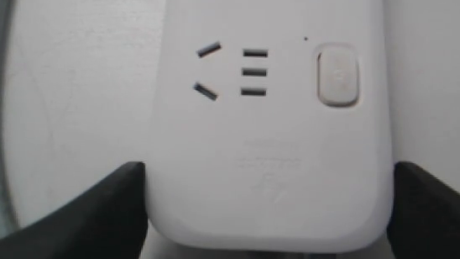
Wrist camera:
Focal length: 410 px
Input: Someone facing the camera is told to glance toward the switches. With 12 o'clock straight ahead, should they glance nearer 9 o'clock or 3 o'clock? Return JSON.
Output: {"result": "9 o'clock"}
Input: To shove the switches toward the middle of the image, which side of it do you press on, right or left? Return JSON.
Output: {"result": "right"}
